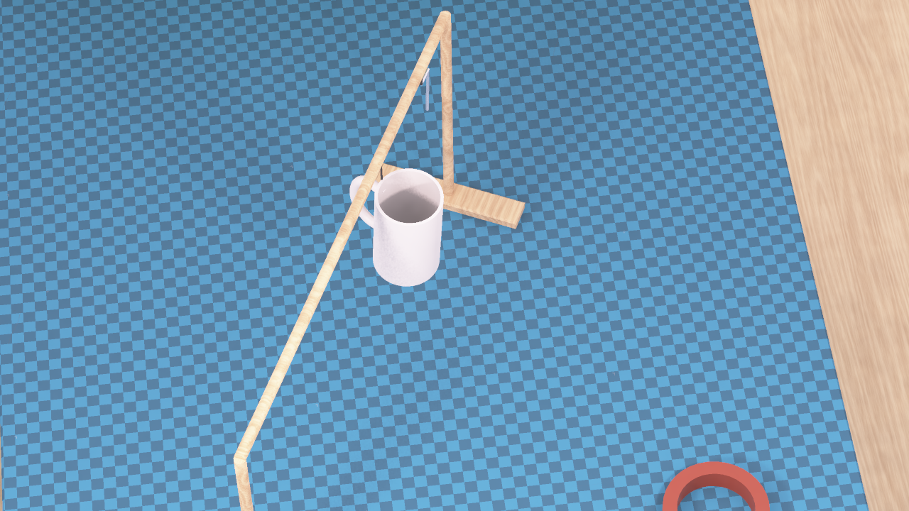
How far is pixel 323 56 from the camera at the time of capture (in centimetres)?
301.3

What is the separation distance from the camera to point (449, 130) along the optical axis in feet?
9.17

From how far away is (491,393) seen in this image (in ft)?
9.06

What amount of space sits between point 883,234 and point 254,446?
4.231 ft

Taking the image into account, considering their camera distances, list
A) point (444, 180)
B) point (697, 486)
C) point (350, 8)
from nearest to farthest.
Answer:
point (697, 486), point (444, 180), point (350, 8)

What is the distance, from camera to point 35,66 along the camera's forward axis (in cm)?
300.9

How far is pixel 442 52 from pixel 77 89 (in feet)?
1.64

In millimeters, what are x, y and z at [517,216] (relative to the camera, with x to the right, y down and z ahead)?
(66, -41, 2872)

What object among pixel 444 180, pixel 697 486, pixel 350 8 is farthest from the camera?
pixel 350 8

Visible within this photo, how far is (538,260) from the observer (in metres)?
2.85

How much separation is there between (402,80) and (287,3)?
170mm

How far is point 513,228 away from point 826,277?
927mm

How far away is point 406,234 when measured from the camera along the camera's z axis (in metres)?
2.57

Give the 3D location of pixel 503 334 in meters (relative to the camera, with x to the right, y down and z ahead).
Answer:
(0.050, 0.081, 2.801)

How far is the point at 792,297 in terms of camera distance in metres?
2.82

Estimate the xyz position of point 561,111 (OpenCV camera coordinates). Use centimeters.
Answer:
(11.6, -15.6, 296.6)

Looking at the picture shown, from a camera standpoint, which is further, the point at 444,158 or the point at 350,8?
the point at 350,8

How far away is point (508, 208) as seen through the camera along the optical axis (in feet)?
9.44

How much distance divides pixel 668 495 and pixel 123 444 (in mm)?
545

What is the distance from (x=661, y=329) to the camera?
9.196 feet

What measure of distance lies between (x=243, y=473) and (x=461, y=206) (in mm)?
588

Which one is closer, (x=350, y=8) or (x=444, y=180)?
(x=444, y=180)
